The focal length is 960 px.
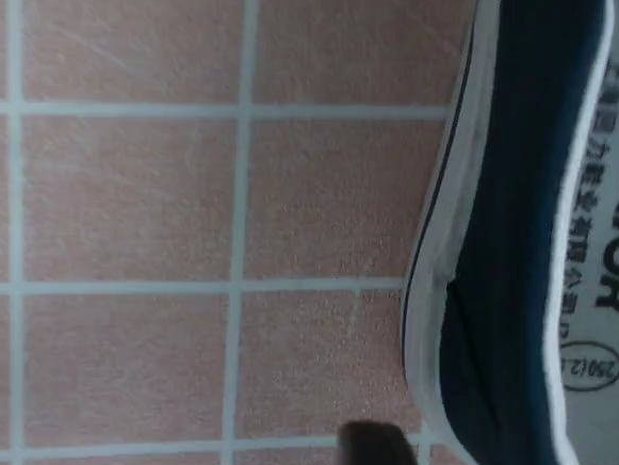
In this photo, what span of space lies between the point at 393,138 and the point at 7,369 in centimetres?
10.7

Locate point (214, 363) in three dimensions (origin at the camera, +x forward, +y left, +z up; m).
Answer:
(0.234, 0.023, -0.032)

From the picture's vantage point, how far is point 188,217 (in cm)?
22.5

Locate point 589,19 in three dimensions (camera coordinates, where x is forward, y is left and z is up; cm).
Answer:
(16.6, -4.5, 3.4)

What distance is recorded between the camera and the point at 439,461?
25.5cm

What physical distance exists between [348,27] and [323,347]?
0.251 ft

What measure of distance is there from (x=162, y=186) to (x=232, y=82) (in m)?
0.029

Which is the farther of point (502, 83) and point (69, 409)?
point (69, 409)

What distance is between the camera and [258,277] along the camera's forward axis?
23.2 cm

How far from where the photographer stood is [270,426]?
0.241 m

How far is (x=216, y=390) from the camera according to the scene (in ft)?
0.774

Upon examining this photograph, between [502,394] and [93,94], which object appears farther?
[93,94]

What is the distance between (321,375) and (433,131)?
6.5 centimetres

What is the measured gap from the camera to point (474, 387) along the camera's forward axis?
0.195 metres

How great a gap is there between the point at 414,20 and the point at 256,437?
0.107 meters

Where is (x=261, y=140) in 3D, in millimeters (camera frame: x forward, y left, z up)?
(225, 11, 21)

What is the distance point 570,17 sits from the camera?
0.554 ft

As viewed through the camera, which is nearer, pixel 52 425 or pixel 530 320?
pixel 530 320

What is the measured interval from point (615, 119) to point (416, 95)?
4.3cm

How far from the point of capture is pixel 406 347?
241mm

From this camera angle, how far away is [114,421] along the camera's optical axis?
0.759 ft
